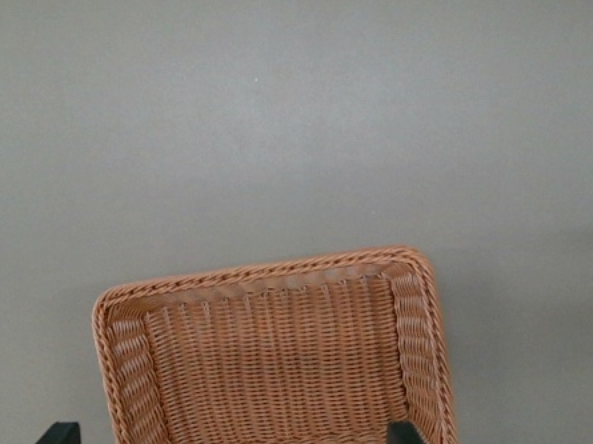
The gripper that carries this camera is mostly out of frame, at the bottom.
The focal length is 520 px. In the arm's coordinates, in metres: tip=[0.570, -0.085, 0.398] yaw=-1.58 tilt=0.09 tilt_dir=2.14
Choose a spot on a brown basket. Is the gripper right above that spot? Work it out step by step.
Brown basket: pixel (111, 391)
Going straight down, the gripper lands at: (285, 245)
Error right in the image ≈ -0.176 m
Error up in the image ≈ -0.139 m
Image right, in the arm's axes = (cos(yaw), sin(yaw)) = (cos(-1.58), sin(-1.58)) = (-0.009, -1.000)
Image up, in the arm's axes = (-sin(yaw), cos(yaw)) = (1.000, -0.009)
Move = error right × image right + error up × image up = -0.176 × (-0.009, -1.000) + (-0.139) × (1.000, -0.009) = (-0.137, 0.177) m
Target = tip + move = (0.570, -0.085) + (-0.137, 0.177) = (0.433, 0.092) m
Length of the move = √((-0.137)² + 0.177²) = 0.224 m
Lined up (within 0.02 m)? 0.224 ≥ 0.02, so no
